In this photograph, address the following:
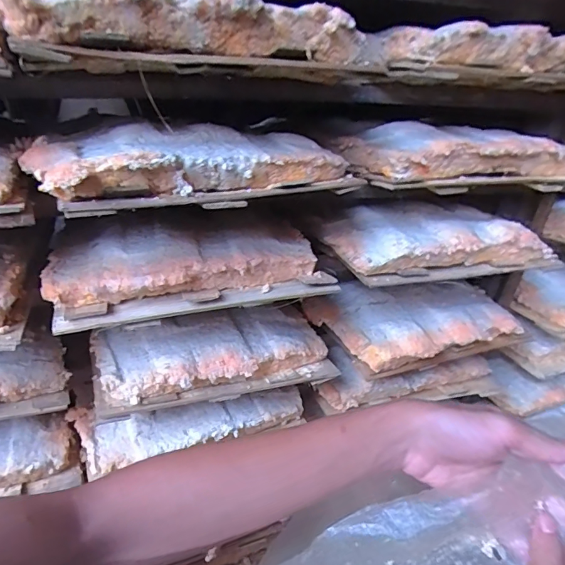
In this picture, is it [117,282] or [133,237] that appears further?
[133,237]

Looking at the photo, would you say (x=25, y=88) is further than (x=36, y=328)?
No

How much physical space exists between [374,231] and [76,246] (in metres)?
0.267

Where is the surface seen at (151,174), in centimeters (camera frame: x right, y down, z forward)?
(-8.1, -6.6, 26.1)

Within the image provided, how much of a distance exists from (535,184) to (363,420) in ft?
0.885

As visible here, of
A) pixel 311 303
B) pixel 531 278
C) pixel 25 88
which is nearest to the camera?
pixel 25 88

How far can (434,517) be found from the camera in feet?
0.902

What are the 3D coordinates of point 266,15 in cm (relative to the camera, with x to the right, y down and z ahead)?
(-1.0, -15.2, 25.5)

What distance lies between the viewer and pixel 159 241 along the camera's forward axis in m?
0.350

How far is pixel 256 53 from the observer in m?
0.266

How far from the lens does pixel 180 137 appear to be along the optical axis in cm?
29.8

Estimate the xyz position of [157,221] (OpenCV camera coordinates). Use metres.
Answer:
(-0.113, -0.054, 0.378)

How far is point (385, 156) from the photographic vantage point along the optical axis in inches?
14.27

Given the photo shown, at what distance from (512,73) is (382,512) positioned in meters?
0.339

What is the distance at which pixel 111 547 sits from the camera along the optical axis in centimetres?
24.1

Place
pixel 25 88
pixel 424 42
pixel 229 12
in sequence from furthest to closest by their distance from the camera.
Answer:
pixel 424 42 → pixel 25 88 → pixel 229 12

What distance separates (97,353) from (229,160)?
21.9cm

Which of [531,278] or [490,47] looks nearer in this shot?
[490,47]

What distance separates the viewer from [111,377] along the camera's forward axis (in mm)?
345

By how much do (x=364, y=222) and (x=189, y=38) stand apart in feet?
0.804

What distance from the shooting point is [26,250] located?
0.361 meters

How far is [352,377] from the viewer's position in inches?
19.31

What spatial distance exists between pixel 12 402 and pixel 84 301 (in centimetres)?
11.5
